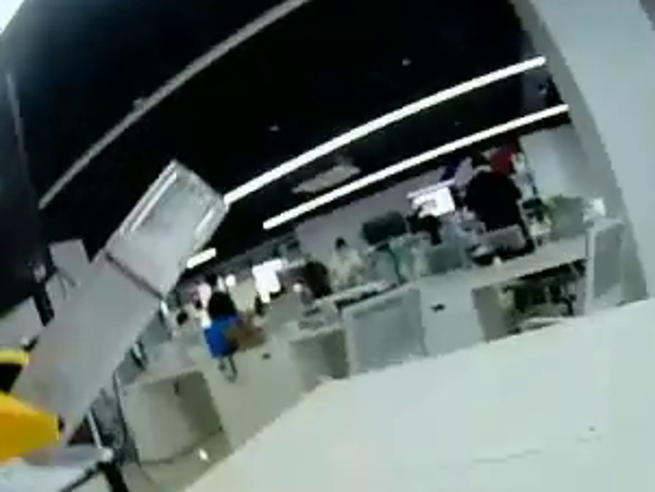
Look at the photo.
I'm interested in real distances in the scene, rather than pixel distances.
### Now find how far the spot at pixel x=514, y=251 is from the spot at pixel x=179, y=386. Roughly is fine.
around 2.9 metres

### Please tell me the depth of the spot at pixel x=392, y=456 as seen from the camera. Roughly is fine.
around 0.6 metres

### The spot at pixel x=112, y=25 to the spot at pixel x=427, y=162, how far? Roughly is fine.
around 4.2 metres

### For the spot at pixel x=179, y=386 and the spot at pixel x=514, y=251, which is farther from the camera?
the spot at pixel x=179, y=386

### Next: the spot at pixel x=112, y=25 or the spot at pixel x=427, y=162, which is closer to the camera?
the spot at pixel x=112, y=25

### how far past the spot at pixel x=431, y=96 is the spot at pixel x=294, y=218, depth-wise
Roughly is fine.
around 0.9 metres

